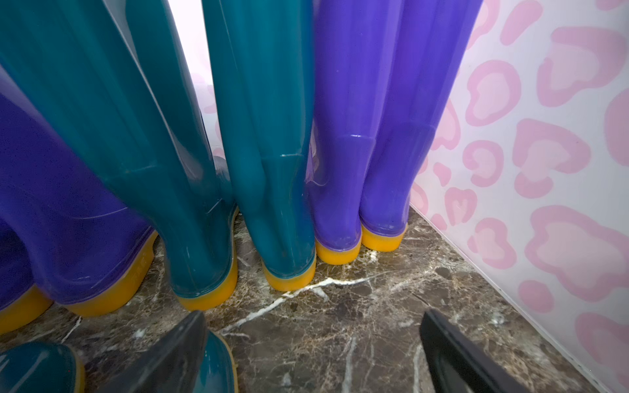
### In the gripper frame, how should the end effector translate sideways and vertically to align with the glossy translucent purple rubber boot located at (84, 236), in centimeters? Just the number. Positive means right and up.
-19.0, -2.0

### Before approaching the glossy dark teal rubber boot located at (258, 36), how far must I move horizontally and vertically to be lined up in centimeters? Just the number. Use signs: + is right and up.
-2.4, +10.4

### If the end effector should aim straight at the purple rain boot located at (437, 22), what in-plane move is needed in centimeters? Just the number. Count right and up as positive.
+7.7, +11.8

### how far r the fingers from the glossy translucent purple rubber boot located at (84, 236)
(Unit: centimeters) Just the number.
20.9

